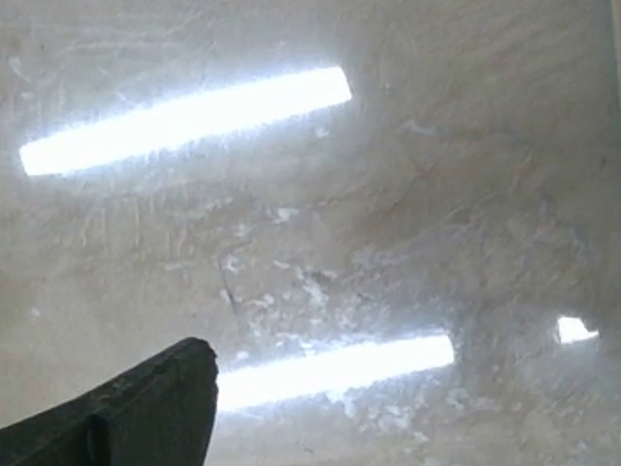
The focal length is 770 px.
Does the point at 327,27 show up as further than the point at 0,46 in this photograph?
No

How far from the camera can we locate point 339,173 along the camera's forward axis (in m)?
0.18

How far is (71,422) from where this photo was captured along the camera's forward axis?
0.343ft

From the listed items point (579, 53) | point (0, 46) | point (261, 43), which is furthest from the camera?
point (0, 46)

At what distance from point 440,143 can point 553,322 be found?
0.05m

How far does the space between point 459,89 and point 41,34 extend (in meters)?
0.10

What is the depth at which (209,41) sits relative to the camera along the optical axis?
17.8 cm

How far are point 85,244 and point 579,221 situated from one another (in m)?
0.12

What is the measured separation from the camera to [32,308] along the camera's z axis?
0.709 ft

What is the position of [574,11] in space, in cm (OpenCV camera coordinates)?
(5.3, -4.5, 15.0)

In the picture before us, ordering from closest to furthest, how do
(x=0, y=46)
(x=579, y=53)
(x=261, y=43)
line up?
(x=579, y=53)
(x=261, y=43)
(x=0, y=46)

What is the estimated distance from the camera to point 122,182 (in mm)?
196

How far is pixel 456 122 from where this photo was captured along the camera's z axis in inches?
6.50

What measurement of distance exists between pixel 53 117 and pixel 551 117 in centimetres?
11.7

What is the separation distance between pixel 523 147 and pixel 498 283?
0.106ft

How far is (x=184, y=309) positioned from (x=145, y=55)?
0.204 feet

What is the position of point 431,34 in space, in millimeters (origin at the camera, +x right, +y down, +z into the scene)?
(26, -42, 161)

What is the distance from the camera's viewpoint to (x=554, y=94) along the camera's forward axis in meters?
0.16

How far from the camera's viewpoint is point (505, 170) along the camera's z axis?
165 mm

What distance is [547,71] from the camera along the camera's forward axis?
0.15m

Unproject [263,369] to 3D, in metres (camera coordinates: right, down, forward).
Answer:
(-0.011, 0.035, 0.201)

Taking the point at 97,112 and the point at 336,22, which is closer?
the point at 336,22

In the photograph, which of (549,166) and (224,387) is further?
(224,387)
